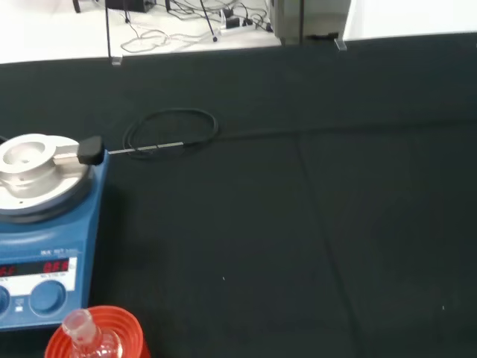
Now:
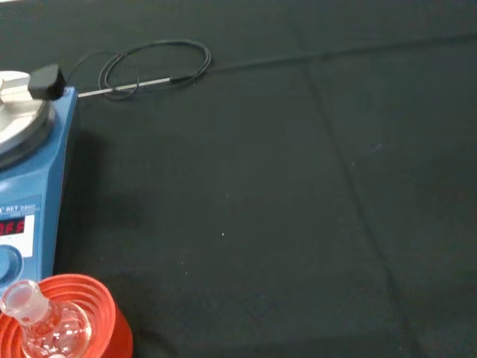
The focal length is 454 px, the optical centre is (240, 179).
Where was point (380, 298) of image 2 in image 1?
[345, 336]
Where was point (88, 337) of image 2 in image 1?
[119, 356]
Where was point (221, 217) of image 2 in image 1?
[223, 264]
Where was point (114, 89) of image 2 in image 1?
[136, 149]
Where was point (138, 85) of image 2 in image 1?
[156, 147]
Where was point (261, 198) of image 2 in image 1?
[255, 250]
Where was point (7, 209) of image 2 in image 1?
[55, 251]
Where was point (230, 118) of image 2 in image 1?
[232, 181]
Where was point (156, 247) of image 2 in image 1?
[169, 287]
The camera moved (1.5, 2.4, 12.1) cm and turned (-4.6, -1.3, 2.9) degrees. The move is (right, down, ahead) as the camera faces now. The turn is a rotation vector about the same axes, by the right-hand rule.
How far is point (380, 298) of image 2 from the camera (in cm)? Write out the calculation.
Match in image 1: (345, 336)
Lens distortion: small
Without the rotation = (345, 336) rotated by (4.6, 1.3, -2.9) degrees = (360, 291)
Disparity in x = 360 - 380 = -20 px
Pixels from centre = 360 - 240 = 120 px
Depth = (focal length · move right - pixels from centre · move ahead) / disparity = (454 · 1.5 - 120 · 12.1) / (-20) = (681 - 1452) / (-20) = -771 / (-20) = 38.5 cm
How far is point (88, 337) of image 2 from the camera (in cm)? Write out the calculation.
Match in image 1: (119, 356)
Lens distortion: small
Without the rotation = (119, 356) rotated by (4.6, 1.3, -2.9) degrees = (141, 320)
Disparity in x = 141 - 88 = 53 px
Pixels from centre = 141 - 240 = -99 px
Depth = (focal length · move right - pixels from centre · move ahead) / disparity = (454 · 1.5 - (-99) · 12.1) / 53 = (681 - (-1197.9)) / 53 = 1878.9 / 53 = 35.5 cm
